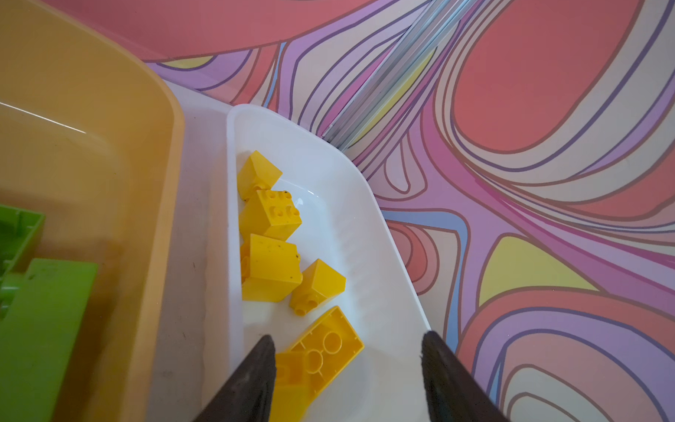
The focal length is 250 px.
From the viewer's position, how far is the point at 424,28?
0.373 metres

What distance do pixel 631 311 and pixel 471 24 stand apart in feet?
1.233

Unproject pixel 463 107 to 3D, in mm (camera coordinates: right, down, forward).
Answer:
(181, -140, 351)

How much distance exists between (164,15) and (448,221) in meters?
0.402

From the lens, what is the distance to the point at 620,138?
24.5cm

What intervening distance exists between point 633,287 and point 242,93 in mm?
493

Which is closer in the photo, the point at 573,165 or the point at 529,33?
the point at 573,165

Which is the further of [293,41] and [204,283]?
[293,41]

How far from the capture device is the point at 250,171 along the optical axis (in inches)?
8.92

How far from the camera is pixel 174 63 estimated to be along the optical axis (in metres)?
0.289

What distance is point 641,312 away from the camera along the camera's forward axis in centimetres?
23.1

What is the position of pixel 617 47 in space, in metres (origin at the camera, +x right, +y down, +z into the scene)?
(0.297, -0.162, 0.251)

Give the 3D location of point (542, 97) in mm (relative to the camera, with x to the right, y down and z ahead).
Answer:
(248, -129, 291)

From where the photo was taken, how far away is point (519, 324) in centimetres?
29.4

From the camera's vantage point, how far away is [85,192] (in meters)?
0.154

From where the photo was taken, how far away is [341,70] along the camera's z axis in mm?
391

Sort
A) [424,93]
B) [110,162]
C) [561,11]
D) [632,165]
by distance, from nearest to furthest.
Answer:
[110,162] → [632,165] → [561,11] → [424,93]

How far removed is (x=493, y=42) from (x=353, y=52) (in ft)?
0.637

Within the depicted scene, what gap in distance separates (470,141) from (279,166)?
0.861 feet

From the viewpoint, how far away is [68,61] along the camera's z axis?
14.6 centimetres

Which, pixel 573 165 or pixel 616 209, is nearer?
pixel 616 209

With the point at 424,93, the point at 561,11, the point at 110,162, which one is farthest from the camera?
the point at 424,93

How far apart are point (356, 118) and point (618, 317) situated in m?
0.418
